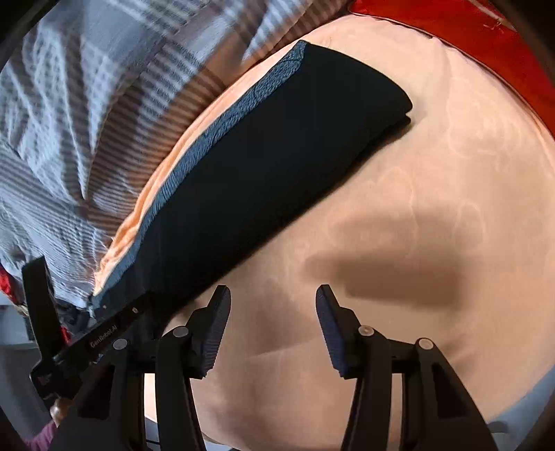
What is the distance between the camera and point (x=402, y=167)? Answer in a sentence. Point (x=402, y=167) has a depth from the camera of 5.0 inches.
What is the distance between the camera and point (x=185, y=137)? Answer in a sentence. Point (x=185, y=137) has a depth from the camera of 10.5 inches.
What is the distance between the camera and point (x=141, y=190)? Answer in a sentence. Point (x=141, y=190) has a depth from the camera of 12.2 inches.
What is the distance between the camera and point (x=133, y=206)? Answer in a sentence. Point (x=133, y=206) has a depth from the camera of 12.9 inches.
